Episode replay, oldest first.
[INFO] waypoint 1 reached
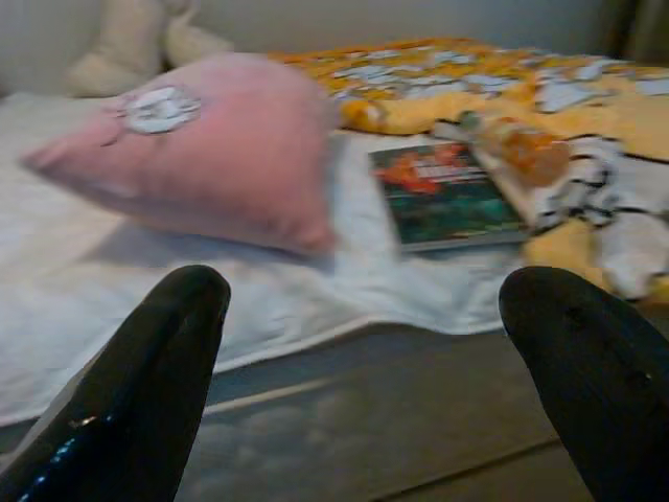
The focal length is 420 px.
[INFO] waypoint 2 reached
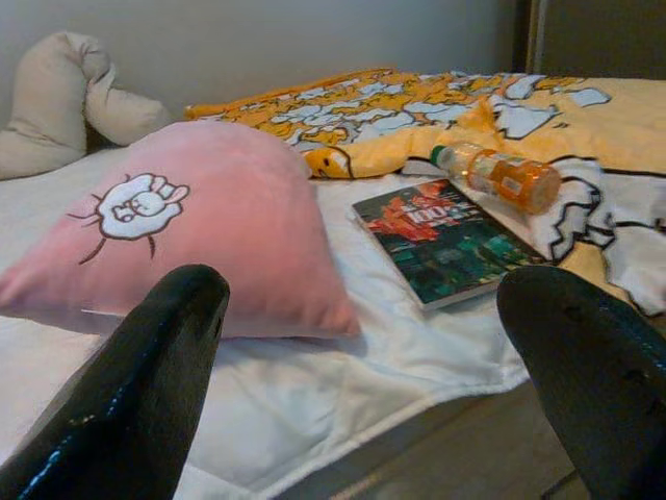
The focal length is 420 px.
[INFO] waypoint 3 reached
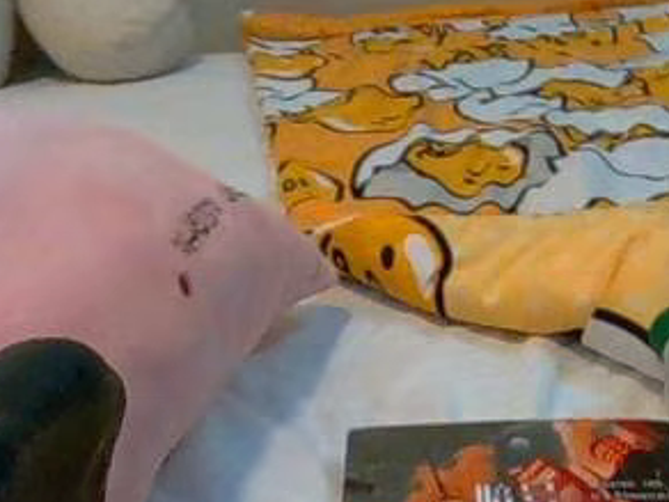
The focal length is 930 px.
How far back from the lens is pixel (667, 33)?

1106 mm

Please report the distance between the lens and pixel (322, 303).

557 mm

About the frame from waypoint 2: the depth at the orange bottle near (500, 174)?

483 mm

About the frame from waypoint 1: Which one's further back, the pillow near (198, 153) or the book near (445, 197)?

the book

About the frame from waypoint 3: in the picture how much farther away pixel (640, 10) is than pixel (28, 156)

850 mm

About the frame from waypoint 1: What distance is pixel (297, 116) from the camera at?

429 mm

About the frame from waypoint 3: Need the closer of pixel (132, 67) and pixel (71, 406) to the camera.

pixel (71, 406)

